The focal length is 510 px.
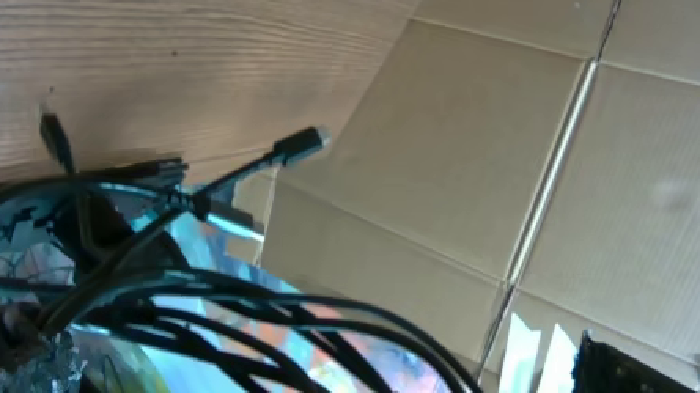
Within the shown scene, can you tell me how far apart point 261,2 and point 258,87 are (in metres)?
0.132

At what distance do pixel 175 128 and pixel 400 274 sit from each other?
1.841 feet

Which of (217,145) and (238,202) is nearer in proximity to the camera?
(217,145)

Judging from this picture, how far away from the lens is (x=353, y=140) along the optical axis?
1.010m

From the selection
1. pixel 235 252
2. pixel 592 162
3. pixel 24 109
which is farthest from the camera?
pixel 235 252

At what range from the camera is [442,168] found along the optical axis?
36.40 inches

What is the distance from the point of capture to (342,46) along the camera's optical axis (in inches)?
30.53

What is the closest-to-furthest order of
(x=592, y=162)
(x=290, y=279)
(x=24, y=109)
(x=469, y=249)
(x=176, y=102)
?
(x=24, y=109)
(x=176, y=102)
(x=592, y=162)
(x=469, y=249)
(x=290, y=279)

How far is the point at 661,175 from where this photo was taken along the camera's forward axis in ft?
2.459

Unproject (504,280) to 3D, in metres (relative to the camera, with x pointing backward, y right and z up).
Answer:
(-0.906, 0.268, -0.147)

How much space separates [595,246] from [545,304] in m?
0.133

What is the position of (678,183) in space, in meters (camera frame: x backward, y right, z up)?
(-0.740, 0.470, 0.019)

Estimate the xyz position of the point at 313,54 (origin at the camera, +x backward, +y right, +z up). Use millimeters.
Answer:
(-728, -53, 205)

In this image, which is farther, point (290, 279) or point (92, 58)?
point (290, 279)

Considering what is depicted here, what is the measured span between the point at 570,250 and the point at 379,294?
0.380 m

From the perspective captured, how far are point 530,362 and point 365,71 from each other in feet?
1.927

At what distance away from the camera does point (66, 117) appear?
18.64 inches

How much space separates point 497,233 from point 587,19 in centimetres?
36.8

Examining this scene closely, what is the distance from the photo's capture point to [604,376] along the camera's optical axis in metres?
0.088

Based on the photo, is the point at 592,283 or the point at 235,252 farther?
the point at 235,252

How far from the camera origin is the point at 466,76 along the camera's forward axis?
2.849ft

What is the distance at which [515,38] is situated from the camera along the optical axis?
81.6 centimetres

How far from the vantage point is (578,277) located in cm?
84.0
